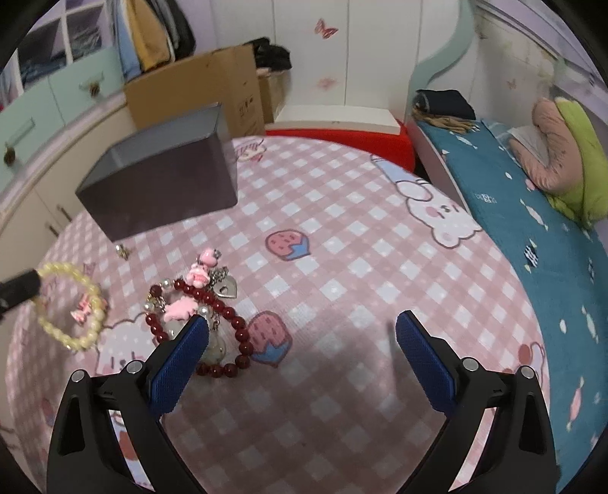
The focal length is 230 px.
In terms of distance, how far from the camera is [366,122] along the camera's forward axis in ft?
3.30

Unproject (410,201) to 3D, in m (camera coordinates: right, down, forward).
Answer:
(0.095, -0.044, 0.183)

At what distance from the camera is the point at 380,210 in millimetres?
178

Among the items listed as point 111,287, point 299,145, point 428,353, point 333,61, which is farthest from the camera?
point 333,61

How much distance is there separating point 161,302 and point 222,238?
2.62 inches

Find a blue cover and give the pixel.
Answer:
(532, 213)

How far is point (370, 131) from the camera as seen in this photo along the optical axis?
1.02 metres

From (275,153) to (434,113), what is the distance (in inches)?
44.42

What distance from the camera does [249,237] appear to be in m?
0.17

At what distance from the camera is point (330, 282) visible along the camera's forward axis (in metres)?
0.14

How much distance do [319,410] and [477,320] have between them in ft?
0.37

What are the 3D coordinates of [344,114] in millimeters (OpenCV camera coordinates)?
(239, -735, 1081)

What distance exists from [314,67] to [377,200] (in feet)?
4.32

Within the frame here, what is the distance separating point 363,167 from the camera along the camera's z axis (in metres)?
0.21

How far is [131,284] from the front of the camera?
150mm

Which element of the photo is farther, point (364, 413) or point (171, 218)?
point (171, 218)

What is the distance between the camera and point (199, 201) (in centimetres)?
17.8
